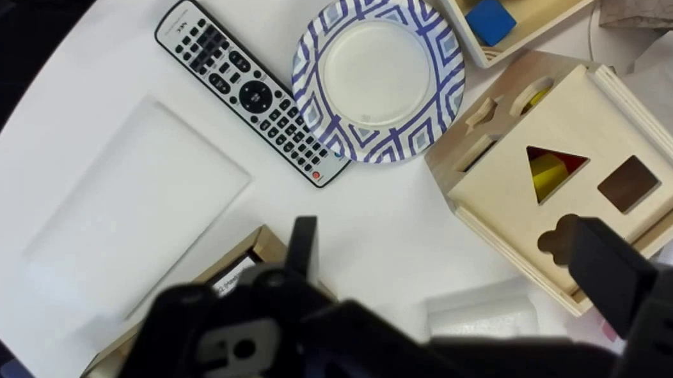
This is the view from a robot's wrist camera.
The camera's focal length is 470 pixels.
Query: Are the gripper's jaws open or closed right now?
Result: Open
Query: How far does the camera sit from the white paper bowl at (378, 71)? Answer in centimetres.
Result: Approximately 42.4 cm
Query: Which one is less deep in the scene, the point at (618, 6) or the point at (80, 208)?
Result: The point at (618, 6)
Query: Of the two, the point at (371, 226) and the blue block at (490, 18), which is closest to the camera?
Result: The blue block at (490, 18)
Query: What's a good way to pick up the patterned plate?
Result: Grip it gently by the rim
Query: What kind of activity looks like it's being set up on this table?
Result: Possibly sorting or tidying household objects and toys
Query: Which is the more distant of the wooden cube box at (499, 196) and the point at (376, 11)?
Result: The point at (376, 11)
